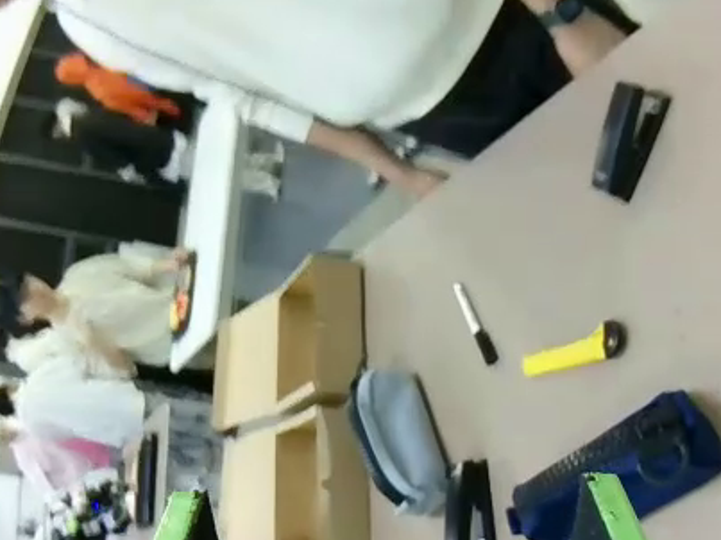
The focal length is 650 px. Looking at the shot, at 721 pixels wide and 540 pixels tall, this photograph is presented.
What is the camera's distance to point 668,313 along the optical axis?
0.552 m

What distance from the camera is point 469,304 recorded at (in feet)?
2.744

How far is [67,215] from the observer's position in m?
6.872

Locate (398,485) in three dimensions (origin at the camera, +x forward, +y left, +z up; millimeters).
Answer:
(770, -46, -263)

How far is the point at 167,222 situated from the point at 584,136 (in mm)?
7088

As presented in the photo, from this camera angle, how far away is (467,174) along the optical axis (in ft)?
2.945

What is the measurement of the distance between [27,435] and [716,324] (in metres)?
4.752

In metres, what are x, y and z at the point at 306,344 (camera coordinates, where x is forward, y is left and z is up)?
(1.215, 0.101, -0.138)

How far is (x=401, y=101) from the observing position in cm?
89.4

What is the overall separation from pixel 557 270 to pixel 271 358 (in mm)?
643

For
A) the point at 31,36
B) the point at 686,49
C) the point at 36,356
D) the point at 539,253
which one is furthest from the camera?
the point at 31,36

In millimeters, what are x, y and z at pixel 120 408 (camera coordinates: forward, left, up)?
(4198, 1643, -926)

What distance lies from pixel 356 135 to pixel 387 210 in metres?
1.766

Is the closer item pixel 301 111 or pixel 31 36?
pixel 301 111

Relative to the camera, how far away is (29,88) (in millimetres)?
6311

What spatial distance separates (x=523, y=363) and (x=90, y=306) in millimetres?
2243

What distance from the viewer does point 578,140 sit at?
702mm

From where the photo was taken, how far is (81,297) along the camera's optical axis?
255.5 centimetres

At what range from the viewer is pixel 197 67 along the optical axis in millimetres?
835

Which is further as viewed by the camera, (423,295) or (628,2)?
(628,2)

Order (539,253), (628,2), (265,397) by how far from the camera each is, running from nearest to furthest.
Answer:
(539,253) → (265,397) → (628,2)

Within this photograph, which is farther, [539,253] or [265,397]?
[265,397]

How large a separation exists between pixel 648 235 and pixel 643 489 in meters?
0.240
